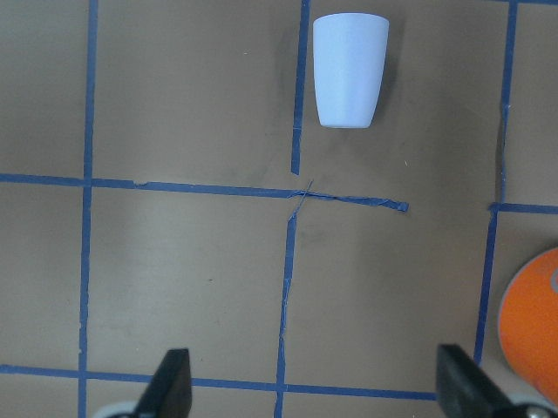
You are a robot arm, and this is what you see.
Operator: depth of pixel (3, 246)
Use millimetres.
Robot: 480 mm.
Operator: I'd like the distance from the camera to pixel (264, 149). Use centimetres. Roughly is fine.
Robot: 47 cm.
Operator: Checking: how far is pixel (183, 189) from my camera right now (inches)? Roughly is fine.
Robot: 19 in.
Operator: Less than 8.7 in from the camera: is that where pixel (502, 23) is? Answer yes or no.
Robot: No.
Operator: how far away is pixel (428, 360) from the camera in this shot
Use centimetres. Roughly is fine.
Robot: 49 cm.
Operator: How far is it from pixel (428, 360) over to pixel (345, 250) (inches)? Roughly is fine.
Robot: 7 in.
